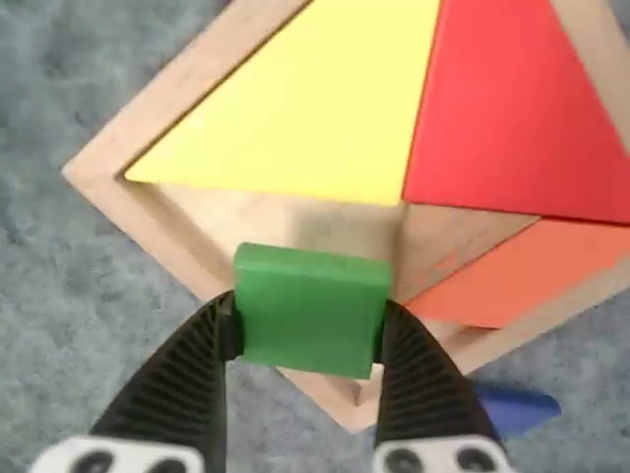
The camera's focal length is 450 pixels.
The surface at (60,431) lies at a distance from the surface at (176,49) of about 14.8 cm.
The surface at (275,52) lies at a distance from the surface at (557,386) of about 14.4 cm.
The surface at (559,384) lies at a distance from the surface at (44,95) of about 18.3 cm.
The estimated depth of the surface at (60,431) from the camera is 17.0 cm.
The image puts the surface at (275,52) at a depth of 10.0 cm.
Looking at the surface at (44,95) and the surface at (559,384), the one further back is the surface at (559,384).
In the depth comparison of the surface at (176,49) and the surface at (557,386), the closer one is the surface at (176,49).
